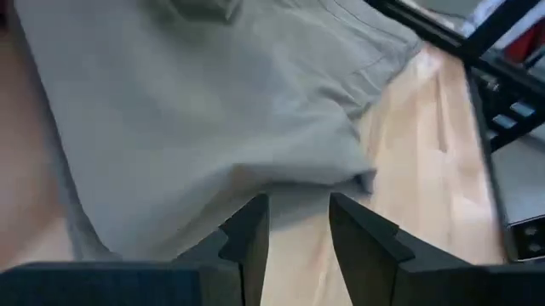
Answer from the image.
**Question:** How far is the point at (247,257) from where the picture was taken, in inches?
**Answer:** 2.5 in

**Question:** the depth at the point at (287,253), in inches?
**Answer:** 8.6 in

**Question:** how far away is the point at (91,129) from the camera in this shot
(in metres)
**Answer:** 0.194 m

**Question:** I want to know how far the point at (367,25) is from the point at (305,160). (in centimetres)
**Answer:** 36.3 cm

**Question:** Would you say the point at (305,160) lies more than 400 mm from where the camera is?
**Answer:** No

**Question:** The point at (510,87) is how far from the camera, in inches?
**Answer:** 22.1 in

